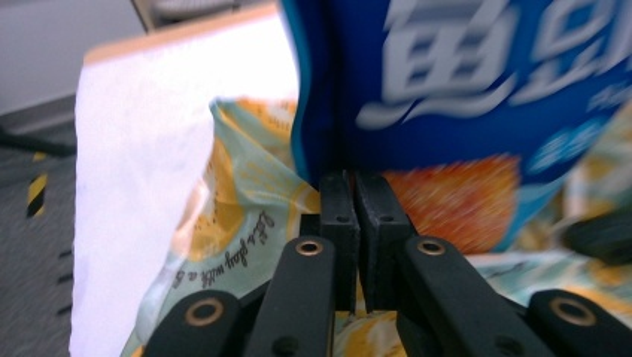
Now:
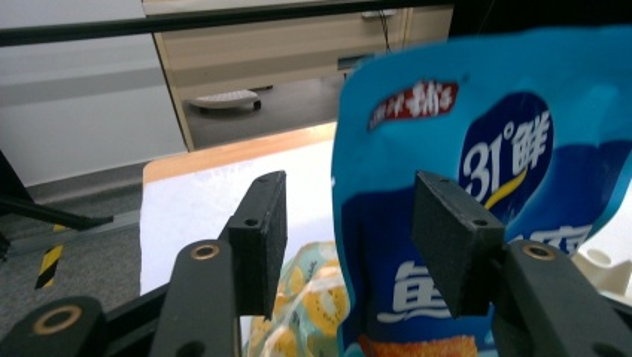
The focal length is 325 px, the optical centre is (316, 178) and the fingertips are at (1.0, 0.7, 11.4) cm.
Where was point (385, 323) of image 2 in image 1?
[368, 130]
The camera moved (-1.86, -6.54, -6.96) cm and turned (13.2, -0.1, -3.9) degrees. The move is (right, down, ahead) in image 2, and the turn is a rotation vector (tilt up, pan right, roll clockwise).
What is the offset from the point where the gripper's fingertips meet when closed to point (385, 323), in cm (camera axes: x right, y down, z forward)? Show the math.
In image 1: (368, 130)
Lens distortion: small
Corrected for the turn = (368, 130) rotated by (-13.2, 0.1, 3.9) degrees = (369, 209)
Disparity in y = 209 − 323 = -114 px
Pixels from centre = 209 − 178 = 31 px
Depth = (focal length × move down − pixels from centre × move ahead) ÷ disparity = (325 × (-6.54) − 31 × (-6.96)) ÷ (-114) = (-2125.5 − (-215.76)) ÷ (-114) = -1909.74 ÷ (-114) = 16.8 cm
Right of the camera = (x − centre x) × depth ÷ focal length = (385 − 316) × 16.8 ÷ 325 = 3.6 cm
Down from the camera = (y − centre y) × depth ÷ focal length = (323 − 178) × 16.8 ÷ 325 = 7.5 cm
From the fingertips = (right, down, depth) − fingertips = (3.6, 7.5, 16.8) − (1.0, 0.7, 11.4) = (2.6, 6.8, 5.4) cm
If I closed now, would that point be between the fingertips? no
